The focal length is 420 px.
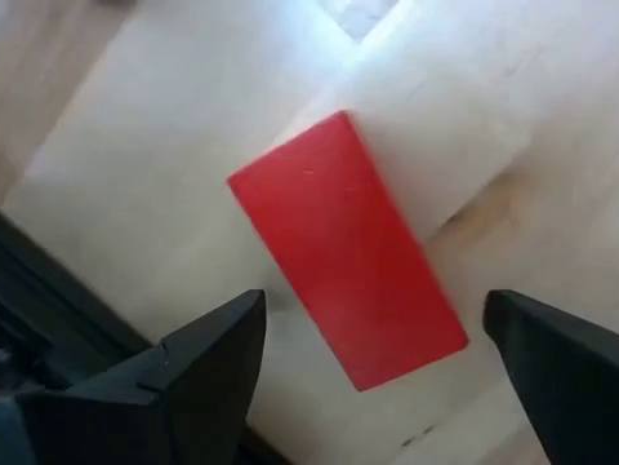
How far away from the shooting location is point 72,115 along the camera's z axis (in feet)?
0.341

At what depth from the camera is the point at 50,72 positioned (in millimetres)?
102

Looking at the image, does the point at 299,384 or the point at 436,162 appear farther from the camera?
the point at 299,384

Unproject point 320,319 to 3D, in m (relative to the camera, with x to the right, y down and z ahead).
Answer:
(0.003, 0.020, 0.095)

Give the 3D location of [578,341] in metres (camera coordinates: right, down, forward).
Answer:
(0.048, 0.020, 0.071)

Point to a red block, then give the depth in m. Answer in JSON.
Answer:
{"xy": [347, 248], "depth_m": 0.089}

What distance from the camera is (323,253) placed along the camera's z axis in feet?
0.297

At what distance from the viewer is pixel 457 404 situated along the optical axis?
108 mm

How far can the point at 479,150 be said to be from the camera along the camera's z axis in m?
0.087

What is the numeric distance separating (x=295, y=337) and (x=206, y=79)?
0.067 m

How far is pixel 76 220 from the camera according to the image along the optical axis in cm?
11.4

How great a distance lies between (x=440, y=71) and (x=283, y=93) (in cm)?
3.4

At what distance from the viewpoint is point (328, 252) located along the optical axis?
90mm

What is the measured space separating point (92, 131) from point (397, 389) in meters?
0.101

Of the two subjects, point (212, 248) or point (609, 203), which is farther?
point (212, 248)

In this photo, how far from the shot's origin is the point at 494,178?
8.8cm

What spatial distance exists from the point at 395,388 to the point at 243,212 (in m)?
0.061
